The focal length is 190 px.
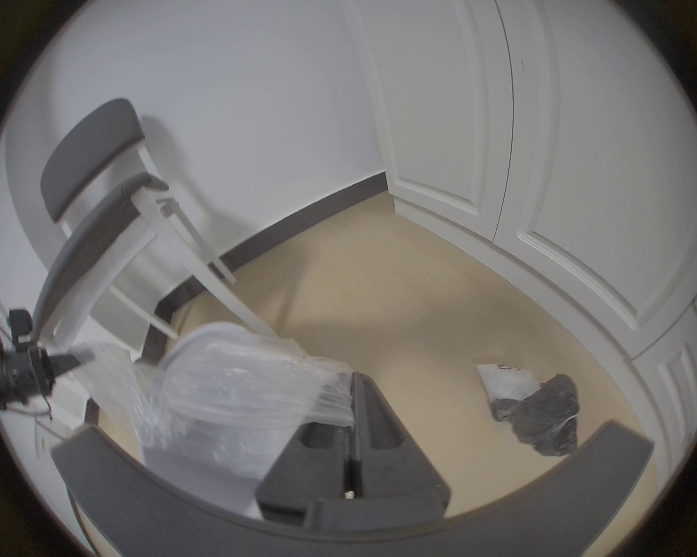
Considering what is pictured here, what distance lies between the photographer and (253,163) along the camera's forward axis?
0.54 metres

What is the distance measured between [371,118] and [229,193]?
63.0 centimetres

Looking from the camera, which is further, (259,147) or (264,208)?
(264,208)

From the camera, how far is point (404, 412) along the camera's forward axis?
273 mm

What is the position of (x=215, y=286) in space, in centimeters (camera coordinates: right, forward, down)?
(-23.9, 29.4, 1.1)

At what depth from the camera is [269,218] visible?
69.3 cm

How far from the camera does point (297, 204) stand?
0.71m

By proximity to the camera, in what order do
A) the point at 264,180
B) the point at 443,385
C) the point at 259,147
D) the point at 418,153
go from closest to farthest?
1. the point at 443,385
2. the point at 418,153
3. the point at 259,147
4. the point at 264,180

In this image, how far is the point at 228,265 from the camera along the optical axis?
689mm

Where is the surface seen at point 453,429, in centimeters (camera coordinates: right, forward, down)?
(17.3, 23.0, 24.5)

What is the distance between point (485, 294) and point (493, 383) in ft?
0.71

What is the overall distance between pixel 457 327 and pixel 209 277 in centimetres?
48.5

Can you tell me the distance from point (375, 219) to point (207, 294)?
75.8 cm

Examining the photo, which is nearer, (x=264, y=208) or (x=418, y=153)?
(x=418, y=153)

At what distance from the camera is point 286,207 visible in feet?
2.29

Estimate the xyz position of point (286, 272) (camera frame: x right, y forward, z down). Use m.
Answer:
(-0.210, 0.619, -0.025)

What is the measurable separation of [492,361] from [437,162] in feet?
1.46

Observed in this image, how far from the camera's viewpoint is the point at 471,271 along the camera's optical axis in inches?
16.90

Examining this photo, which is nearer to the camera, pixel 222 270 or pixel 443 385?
pixel 443 385

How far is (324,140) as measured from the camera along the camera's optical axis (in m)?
0.60

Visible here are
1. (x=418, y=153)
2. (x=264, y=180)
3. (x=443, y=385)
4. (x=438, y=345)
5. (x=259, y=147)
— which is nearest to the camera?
(x=443, y=385)

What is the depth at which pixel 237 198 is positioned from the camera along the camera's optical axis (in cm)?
58.8

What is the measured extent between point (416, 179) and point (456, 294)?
13.12 inches
